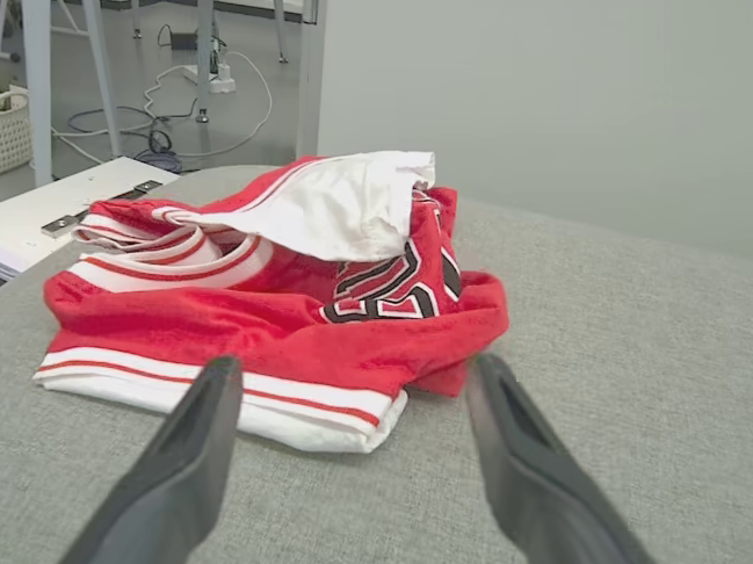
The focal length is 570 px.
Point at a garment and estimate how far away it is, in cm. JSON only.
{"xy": [344, 332], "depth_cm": 24.3}
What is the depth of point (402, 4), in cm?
61.0
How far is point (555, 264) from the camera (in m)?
0.363
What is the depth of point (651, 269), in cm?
36.7
